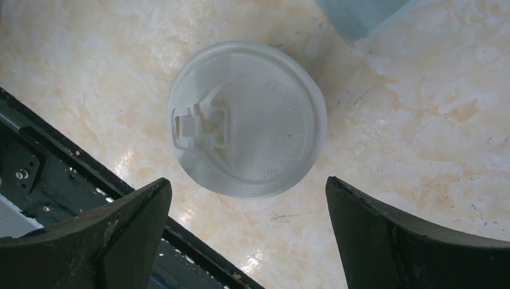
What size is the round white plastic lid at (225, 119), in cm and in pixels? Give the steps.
Actual span ≈ 8.4 cm
Opposite edges: (168, 119), (326, 119)
Span in pixels = 326 − 168 = 158 px
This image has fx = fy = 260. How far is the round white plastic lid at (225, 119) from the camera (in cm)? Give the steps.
Depth = focal length × actual span ÷ span in pixels = 260 × 8.4 ÷ 158 = 13.8 cm
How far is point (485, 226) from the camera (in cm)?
23.5
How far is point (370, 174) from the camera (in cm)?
24.5
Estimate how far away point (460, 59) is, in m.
0.203
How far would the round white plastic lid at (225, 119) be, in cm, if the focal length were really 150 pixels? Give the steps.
Depth = focal length × actual span ÷ span in pixels = 150 × 8.4 ÷ 158 = 8.0 cm
